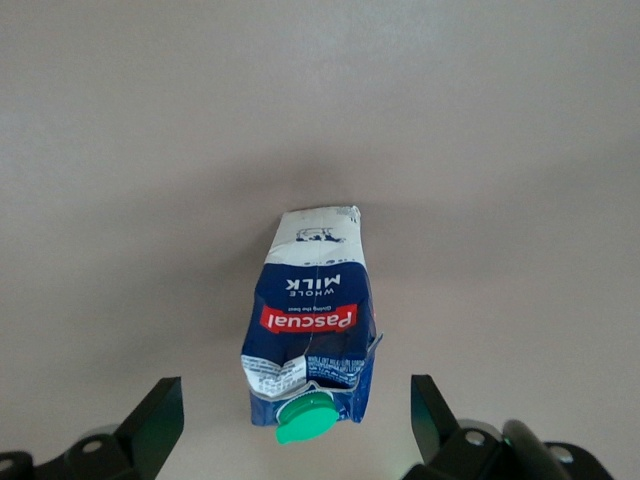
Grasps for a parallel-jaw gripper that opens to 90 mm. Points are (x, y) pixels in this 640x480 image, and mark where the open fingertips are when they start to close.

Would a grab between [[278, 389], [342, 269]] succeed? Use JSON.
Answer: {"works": false, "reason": "finger_hits_object"}

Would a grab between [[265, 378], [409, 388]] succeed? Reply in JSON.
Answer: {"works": false, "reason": "finger_hits_object"}

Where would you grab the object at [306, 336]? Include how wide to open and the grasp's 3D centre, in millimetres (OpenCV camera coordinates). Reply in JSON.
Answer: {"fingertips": [[233, 350], [388, 350]], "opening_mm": 89, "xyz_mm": [-6, 62, 221]}

